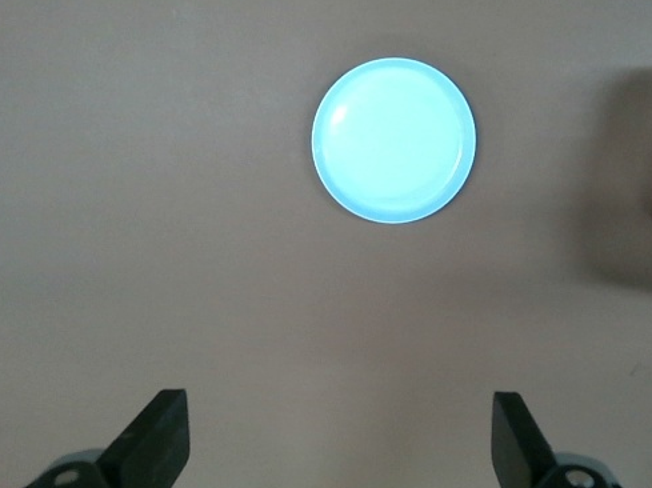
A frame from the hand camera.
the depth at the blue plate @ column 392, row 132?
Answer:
0.594 m.
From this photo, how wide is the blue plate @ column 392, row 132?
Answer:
0.185 m.
